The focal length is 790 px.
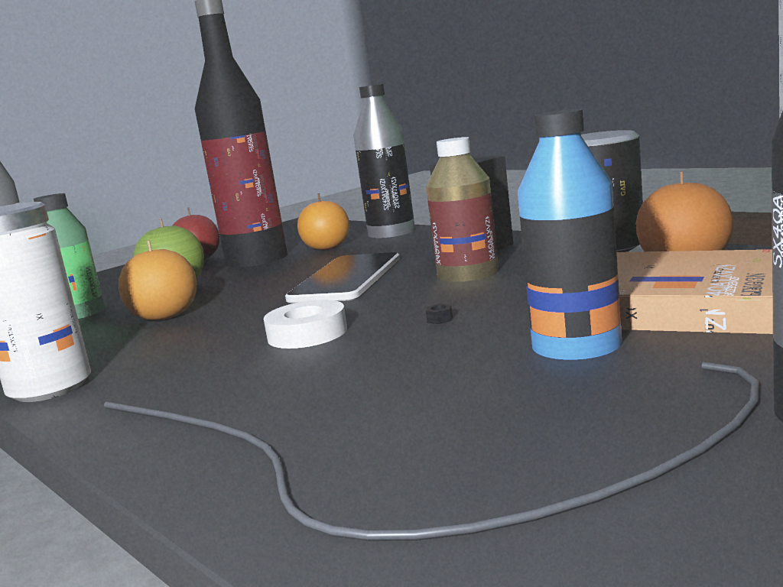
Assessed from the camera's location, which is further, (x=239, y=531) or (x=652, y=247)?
(x=652, y=247)

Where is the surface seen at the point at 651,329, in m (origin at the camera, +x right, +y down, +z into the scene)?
(0.179, 0.024, 0.541)

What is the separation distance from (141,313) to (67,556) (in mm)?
1074

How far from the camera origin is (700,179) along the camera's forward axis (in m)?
4.645

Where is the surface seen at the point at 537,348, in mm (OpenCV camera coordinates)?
(98, 37, 528)

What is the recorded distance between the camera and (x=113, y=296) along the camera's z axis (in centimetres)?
87.0

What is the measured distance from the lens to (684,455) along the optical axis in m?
0.367

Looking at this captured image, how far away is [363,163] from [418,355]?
18.03 inches

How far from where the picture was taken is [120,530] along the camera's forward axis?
410 millimetres

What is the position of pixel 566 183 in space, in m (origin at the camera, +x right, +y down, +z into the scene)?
(0.107, -0.067, 0.482)

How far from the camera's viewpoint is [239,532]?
1.191ft

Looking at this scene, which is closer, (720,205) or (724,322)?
(724,322)

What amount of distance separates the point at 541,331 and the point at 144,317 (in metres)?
0.391

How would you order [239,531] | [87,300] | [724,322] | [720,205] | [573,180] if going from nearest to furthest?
[239,531]
[573,180]
[724,322]
[720,205]
[87,300]

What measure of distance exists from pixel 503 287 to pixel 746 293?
224 millimetres

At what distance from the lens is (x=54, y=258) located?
56.6 cm

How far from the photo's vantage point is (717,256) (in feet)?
1.981

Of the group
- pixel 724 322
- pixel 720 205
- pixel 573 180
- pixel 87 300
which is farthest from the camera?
pixel 87 300

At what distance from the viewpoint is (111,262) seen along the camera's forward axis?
4.663 metres

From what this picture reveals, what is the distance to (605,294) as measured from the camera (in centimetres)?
50.1

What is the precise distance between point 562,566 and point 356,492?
0.114 m

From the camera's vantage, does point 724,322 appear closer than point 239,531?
No

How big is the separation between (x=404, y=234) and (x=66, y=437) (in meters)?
0.557
